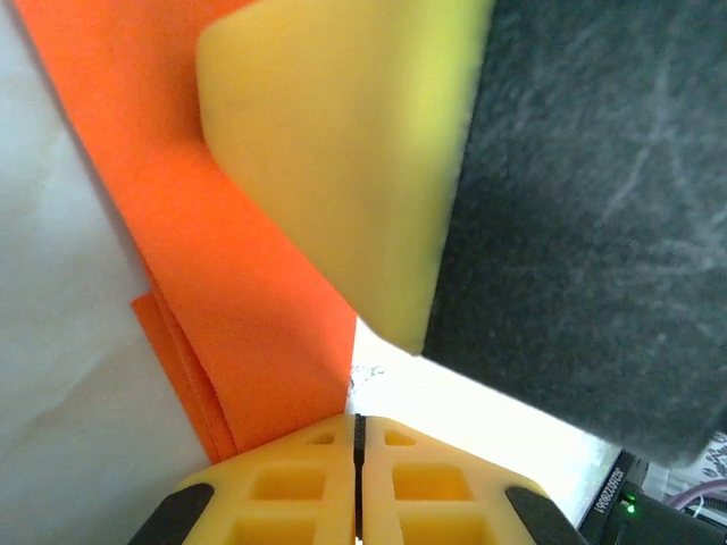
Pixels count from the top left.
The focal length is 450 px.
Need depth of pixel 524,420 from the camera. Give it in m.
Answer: Estimated at 0.171 m.
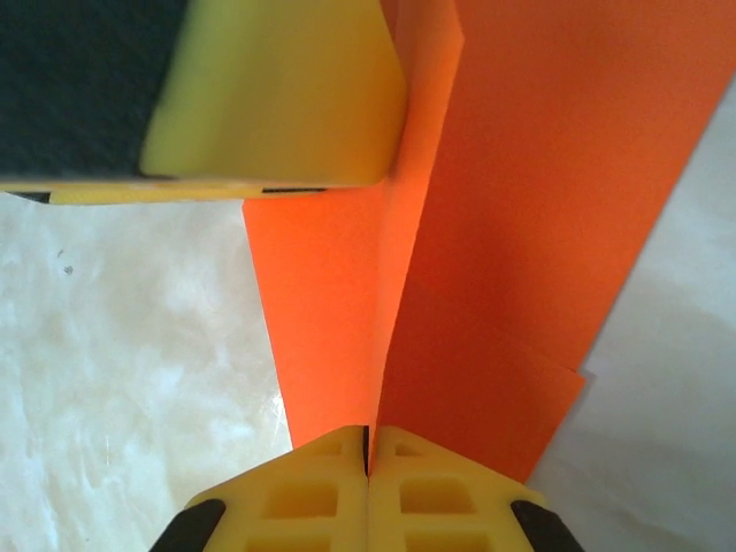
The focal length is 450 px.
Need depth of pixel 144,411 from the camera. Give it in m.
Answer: Estimated at 0.140 m.
